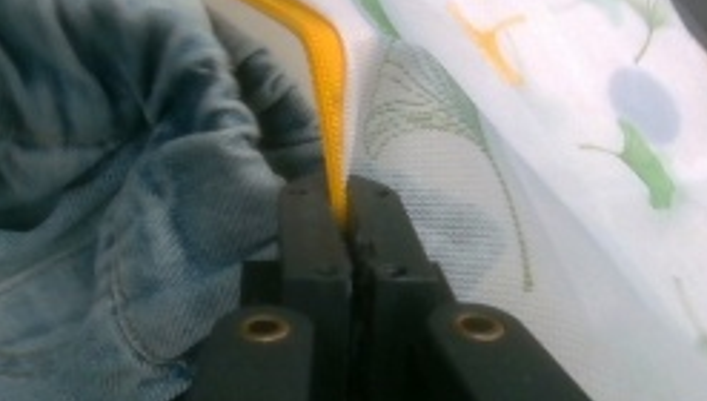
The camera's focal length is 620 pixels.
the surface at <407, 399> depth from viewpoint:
80 millimeters
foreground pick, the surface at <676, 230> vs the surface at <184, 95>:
the surface at <184, 95>
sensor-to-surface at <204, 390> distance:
59 millimeters
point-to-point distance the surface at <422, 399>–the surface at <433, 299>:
12 millimeters
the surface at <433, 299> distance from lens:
80 millimeters
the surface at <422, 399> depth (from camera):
77 millimeters
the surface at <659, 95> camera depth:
380 millimeters
